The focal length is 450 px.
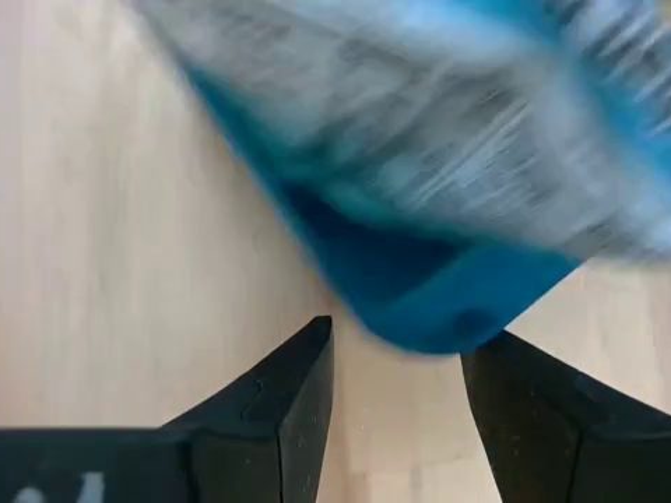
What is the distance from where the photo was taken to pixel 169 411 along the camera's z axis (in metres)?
0.137

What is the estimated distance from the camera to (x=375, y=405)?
0.141 meters

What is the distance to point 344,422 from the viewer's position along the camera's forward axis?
0.457 ft

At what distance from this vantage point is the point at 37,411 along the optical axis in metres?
0.135

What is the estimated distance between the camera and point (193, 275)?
0.144 m

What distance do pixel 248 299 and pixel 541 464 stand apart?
0.098 meters

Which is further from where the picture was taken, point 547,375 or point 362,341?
point 362,341

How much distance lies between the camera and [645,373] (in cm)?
14.9

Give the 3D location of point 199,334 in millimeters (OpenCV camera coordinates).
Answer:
(-42, 26, 141)

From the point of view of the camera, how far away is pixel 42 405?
135mm

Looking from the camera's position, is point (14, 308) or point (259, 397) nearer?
point (259, 397)

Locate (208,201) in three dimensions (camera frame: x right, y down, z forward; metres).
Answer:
(-0.040, -0.016, 0.149)

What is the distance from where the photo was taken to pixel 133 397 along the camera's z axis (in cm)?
13.7

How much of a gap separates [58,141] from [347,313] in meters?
0.108

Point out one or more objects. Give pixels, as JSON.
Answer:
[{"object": "packet", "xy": [477, 126]}]

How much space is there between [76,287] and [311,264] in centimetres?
7.2

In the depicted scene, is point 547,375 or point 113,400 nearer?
point 547,375

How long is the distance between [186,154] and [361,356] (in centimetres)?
8.7
